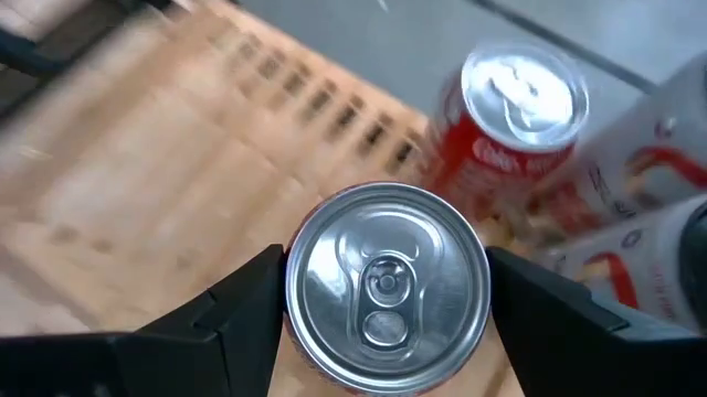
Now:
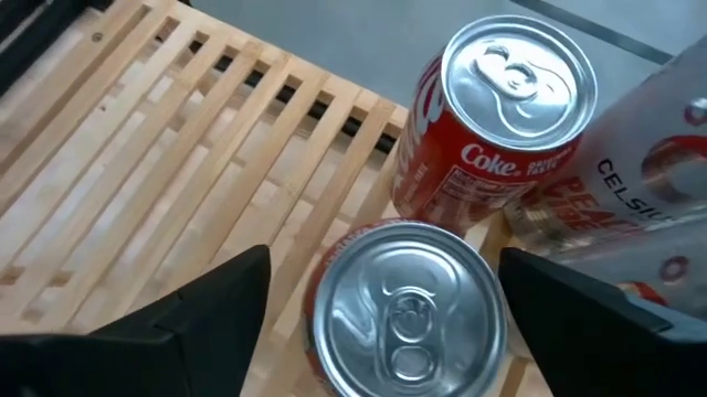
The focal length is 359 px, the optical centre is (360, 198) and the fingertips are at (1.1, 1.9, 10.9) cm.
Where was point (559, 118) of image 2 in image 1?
[554, 125]
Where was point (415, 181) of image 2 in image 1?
[433, 175]
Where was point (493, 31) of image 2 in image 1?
[504, 52]
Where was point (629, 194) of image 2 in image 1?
[611, 196]
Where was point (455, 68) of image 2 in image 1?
[473, 79]
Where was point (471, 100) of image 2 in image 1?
[484, 106]
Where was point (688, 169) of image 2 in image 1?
[655, 172]
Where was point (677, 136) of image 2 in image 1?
[647, 146]
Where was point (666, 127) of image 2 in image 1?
[641, 140]
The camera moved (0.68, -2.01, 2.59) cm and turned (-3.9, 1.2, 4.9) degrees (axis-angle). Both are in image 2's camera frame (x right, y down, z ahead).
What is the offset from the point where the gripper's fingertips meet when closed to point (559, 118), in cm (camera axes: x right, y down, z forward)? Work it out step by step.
Match in image 1: (554, 125)
Lens distortion: small
Corrected for the turn = (554, 125) rotated by (3.9, -1.2, -4.9) degrees = (540, 84)
Shift in y = 84 - 118 = -34 px
Pixels from centre = 84 - 198 = -114 px
Depth = (focal length * move down - pixels from centre * move ahead) / shift = (359 * (-2.01) - (-114) * 2.59) / (-34) = (-721.59 - (-295.26)) / (-34) = -426.33 / (-34) = 12.5 cm
Right of the camera = (x - centre x) * depth / focal length = (559 - 360) * 12.5 / 359 = 6.9 cm
Down from the camera = (y - centre y) * depth / focal length = (118 - 198) * 12.5 / 359 = -2.8 cm
Offset = (right, down, depth) - fingertips = (6.9, -2.8, 12.5) - (1.1, 1.9, 10.9) = (5.8, -4.7, 1.6) cm
Between the fingers? no
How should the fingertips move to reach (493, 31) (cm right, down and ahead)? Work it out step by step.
Match in image 1: (504, 52)
Lens distortion: small
Corrected for the turn = (504, 52) rotated by (3.9, -1.2, -4.9) degrees = (485, 12)
Shift in y = 12 - 31 = -19 px
Pixels from centre = 12 - 198 = -186 px
Depth = (focal length * move down - pixels from centre * move ahead) / shift = (359 * (-2.01) - (-186) * 2.59) / (-19) = (-721.59 - (-481.74)) / (-19) = -239.85 / (-19) = 12.6 cm
Right of the camera = (x - centre x) * depth / focal length = (493 - 360) * 12.6 / 359 = 4.7 cm
Down from the camera = (y - centre y) * depth / focal length = (31 - 198) * 12.6 / 359 = -5.9 cm
Offset = (right, down, depth) - fingertips = (4.7, -5.9, 12.6) - (1.1, 1.9, 10.9) = (3.6, -7.8, 1.7) cm
Between the fingers? no
